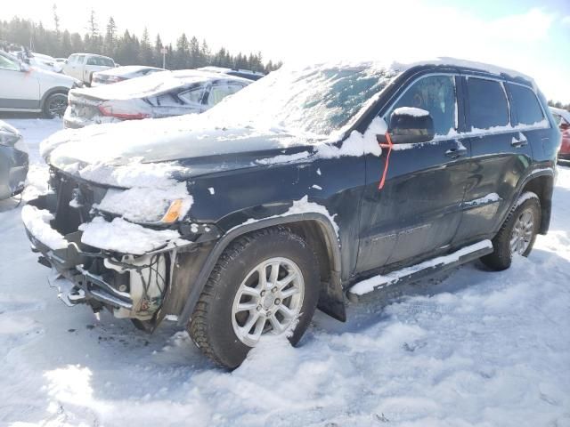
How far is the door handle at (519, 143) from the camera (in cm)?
412.5
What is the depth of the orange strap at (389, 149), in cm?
296.1
